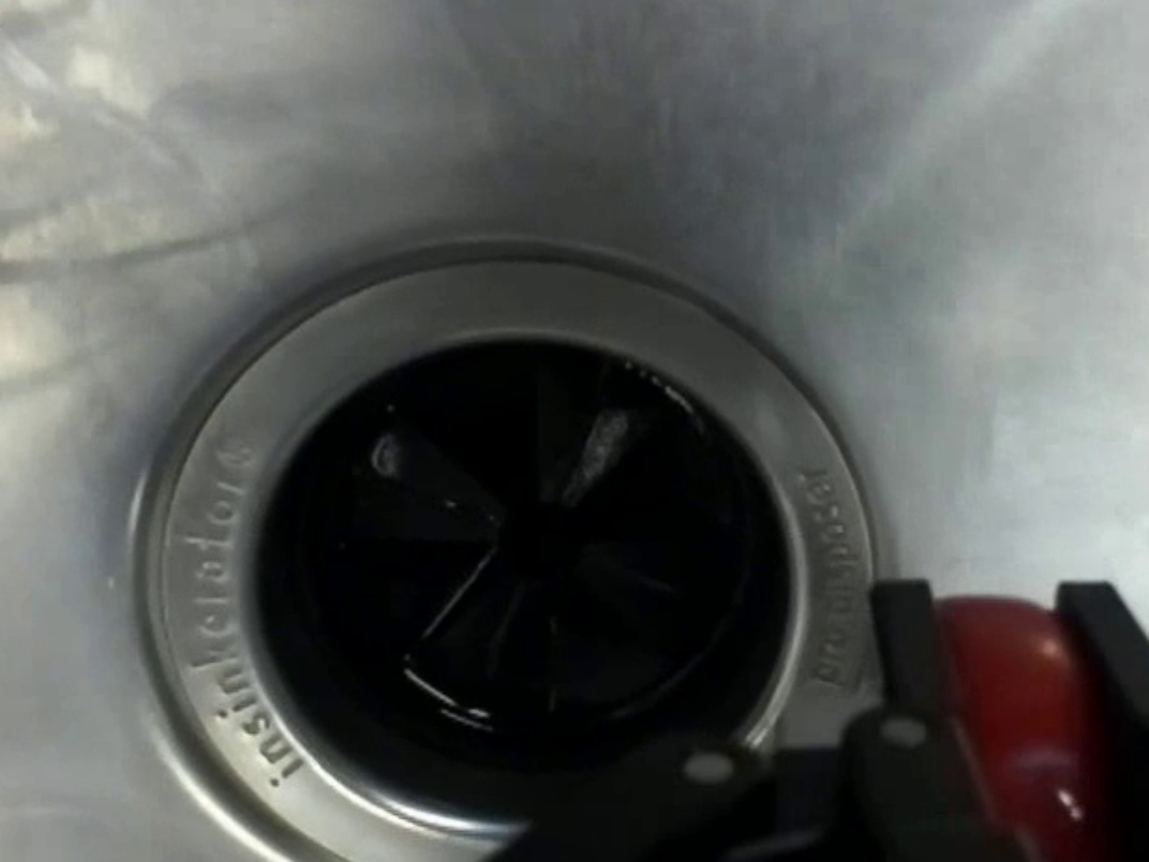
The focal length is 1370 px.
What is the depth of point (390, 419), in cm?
21.0
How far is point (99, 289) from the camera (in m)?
0.20
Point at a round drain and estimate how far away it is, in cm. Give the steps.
Location: (511, 529)
Opposite edges: (166, 681), (823, 423)
Size in pixels = √((823 - 166)² + (681 - 423)²) = 706 px
Actual size ≈ 11.1 cm
Distance = focal length · actual size / size in pixels = 1370 · 11.1 / 706 = 21.5 cm
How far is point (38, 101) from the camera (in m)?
0.19
